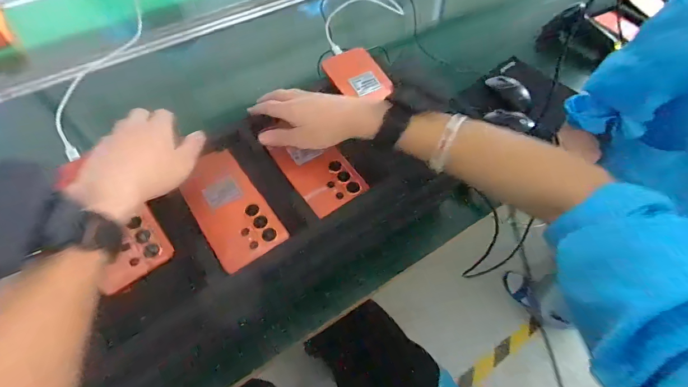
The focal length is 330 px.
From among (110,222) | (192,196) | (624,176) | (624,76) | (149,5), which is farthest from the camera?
(149,5)

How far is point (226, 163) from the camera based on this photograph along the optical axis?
429mm

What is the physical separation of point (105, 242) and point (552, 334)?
0.510 m

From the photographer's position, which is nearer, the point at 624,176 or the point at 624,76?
the point at 624,76

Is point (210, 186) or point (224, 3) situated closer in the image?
point (210, 186)

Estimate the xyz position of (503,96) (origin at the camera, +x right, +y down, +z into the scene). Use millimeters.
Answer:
(332, -202, 688)

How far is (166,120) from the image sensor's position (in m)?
0.353

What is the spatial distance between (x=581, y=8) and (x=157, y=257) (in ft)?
3.114

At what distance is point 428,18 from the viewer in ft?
5.793

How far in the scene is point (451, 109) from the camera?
0.766 metres

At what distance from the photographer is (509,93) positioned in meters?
0.677

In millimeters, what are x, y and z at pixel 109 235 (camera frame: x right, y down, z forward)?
(-171, 31, 241)

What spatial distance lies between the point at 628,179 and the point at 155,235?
80.6cm

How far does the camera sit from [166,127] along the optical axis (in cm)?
34.4

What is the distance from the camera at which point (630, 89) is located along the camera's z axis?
0.581 meters

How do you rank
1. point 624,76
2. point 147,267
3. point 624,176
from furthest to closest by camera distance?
1. point 624,176
2. point 624,76
3. point 147,267

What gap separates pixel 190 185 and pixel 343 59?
10.99 inches

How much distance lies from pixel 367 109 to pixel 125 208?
0.243 metres

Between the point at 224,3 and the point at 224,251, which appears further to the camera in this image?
the point at 224,3

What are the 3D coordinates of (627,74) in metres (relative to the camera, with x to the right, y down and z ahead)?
(0.486, -0.203, 0.566)

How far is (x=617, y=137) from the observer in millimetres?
580

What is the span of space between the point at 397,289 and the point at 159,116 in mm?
622

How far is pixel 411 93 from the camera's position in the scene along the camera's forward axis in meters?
0.831
